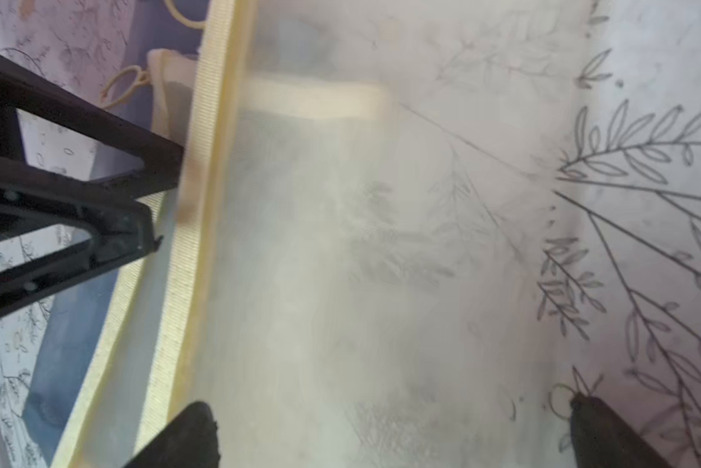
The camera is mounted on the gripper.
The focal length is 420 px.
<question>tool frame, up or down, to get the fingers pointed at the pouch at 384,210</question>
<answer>up</answer>
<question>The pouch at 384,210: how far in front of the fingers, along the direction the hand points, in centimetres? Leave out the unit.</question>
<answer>5.0</answer>
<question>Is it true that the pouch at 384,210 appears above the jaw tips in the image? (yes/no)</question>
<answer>yes</answer>
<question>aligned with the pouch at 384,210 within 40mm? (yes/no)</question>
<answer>yes</answer>
